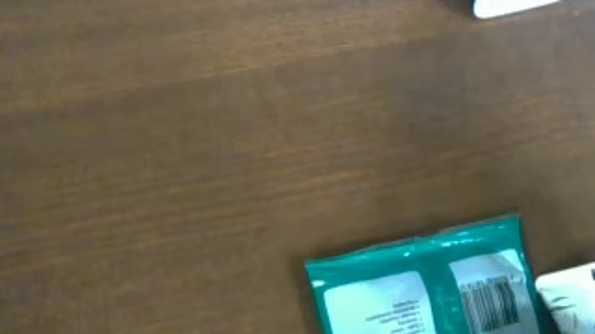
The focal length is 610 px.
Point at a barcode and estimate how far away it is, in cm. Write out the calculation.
Position in the image: (489, 299)
Edges: (483, 280), (497, 327)
Apparent size = sqrt((497 - 483)^2 + (327 - 280)^2) = 49 px
Real size: about 2.9 cm
Depth = focal length * real size / apparent size = 610 * 2.9 / 49 = 36.1 cm
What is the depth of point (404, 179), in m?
0.402
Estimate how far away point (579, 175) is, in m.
0.426
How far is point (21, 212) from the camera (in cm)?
35.3
